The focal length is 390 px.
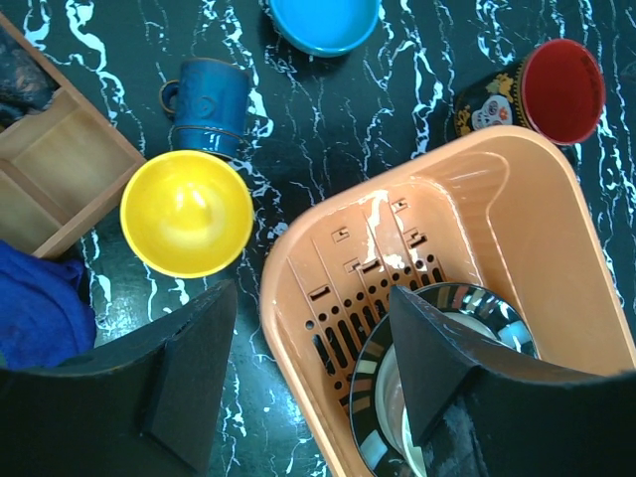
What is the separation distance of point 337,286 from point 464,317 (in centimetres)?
13.7

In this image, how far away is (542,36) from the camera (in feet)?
1.659

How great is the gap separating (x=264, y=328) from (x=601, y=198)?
0.535 metres

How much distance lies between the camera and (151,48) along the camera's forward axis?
38.1 centimetres

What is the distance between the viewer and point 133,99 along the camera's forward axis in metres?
0.378

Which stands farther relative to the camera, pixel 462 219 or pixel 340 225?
pixel 462 219

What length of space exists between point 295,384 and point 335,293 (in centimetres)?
17.0

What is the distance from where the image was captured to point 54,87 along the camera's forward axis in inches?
12.62

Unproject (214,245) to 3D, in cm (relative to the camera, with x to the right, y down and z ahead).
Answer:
(-9.9, 0.4, 36.5)

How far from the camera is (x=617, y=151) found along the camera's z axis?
546 millimetres

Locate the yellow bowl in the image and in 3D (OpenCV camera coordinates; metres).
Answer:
(187, 212), at (-0.125, -0.028, 0.367)

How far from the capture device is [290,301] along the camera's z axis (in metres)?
0.404

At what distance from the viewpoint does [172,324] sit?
0.320 ft

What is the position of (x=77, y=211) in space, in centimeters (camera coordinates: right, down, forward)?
(-23.0, -2.9, 36.3)

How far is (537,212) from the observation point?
1.166 ft

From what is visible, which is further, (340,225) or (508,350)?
(340,225)

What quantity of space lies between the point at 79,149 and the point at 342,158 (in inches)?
10.39

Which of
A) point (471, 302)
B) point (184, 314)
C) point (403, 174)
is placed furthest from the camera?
point (471, 302)
